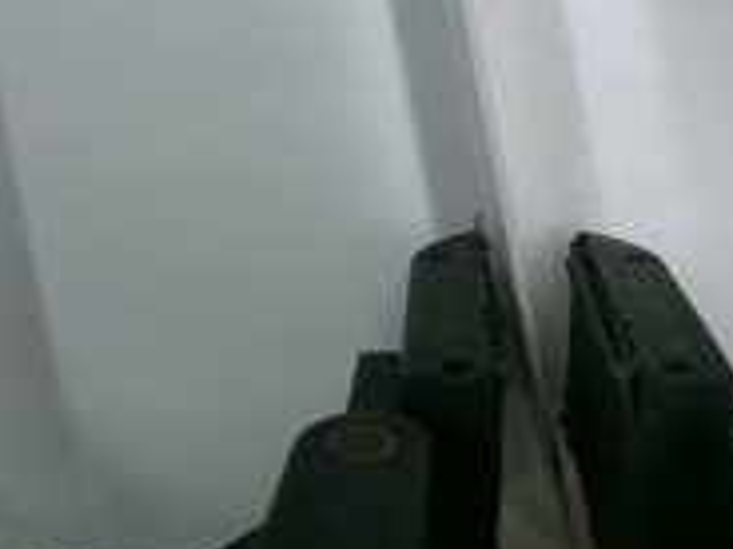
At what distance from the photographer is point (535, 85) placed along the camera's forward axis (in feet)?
0.427

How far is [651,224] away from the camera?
0.133 meters

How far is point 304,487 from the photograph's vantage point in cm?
6.7

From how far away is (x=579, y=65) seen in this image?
0.431ft

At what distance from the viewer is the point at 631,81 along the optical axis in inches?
5.18

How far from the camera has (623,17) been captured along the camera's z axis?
137 mm

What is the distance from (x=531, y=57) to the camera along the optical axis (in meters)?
0.130

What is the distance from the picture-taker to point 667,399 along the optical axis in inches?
2.78
